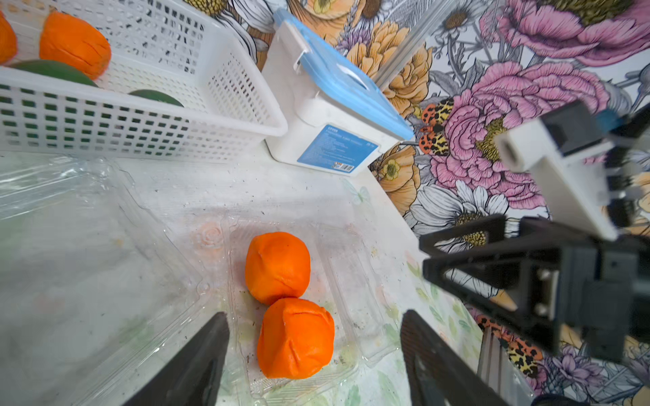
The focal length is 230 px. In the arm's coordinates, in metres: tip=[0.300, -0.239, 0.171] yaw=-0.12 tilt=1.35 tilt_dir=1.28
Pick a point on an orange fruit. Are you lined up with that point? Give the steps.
Orange fruit: at (296, 336)
Where the gripper would land, going straight down: (195, 391)
Offset right in the image ≈ 0.060 m
Offset up in the image ≈ 0.036 m
Image right, in the arm's axes = (cos(yaw), sin(yaw)) = (cos(-0.12), sin(-0.12)) = (0.993, -0.120)
Image up, in the arm's axes = (-sin(yaw), cos(yaw)) = (0.120, 0.993)
Move = offset right * image right + offset up * image up = 0.060 * (0.993, -0.120) + 0.036 * (0.120, 0.993) = (0.064, 0.029) m
New position = tip + move = (0.300, -0.239) + (0.064, 0.029) = (0.364, -0.210) m
Length of the move = sqrt(0.064^2 + 0.029^2) = 0.070 m
Lined up (within 0.02 m)? 0.070 >= 0.02, so no
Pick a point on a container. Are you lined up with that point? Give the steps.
Container: at (346, 124)
Where the gripper would land, going straight down: (195, 391)
Offset right in the image ≈ 0.097 m
Offset up in the image ≈ 0.356 m
Image right, in the arm's axes = (cos(yaw), sin(yaw)) = (cos(-0.12), sin(-0.12)) = (0.993, -0.120)
Image up, in the arm's axes = (-sin(yaw), cos(yaw)) = (0.120, 0.993)
Move = offset right * image right + offset up * image up = 0.097 * (0.993, -0.120) + 0.356 * (0.120, 0.993) = (0.139, 0.342) m
New position = tip + move = (0.300, -0.239) + (0.139, 0.342) = (0.439, 0.103) m
Length of the move = sqrt(0.139^2 + 0.342^2) = 0.369 m
Lined up (within 0.02 m)? 0.369 >= 0.02, so no
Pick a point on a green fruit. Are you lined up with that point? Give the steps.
Green fruit: at (50, 68)
Where the gripper would land, going straight down: (195, 391)
Offset right in the image ≈ -0.212 m
Offset up in the image ≈ 0.180 m
Image right, in the arm's axes = (cos(yaw), sin(yaw)) = (cos(-0.12), sin(-0.12)) = (0.993, -0.120)
Image up, in the arm's axes = (-sin(yaw), cos(yaw)) = (0.120, 0.993)
Move = offset right * image right + offset up * image up = -0.212 * (0.993, -0.120) + 0.180 * (0.120, 0.993) = (-0.189, 0.204) m
New position = tip + move = (0.300, -0.239) + (-0.189, 0.204) = (0.111, -0.035) m
Length of the move = sqrt((-0.189)^2 + 0.204^2) = 0.278 m
Lined up (within 0.02 m)? 0.278 >= 0.02, so no
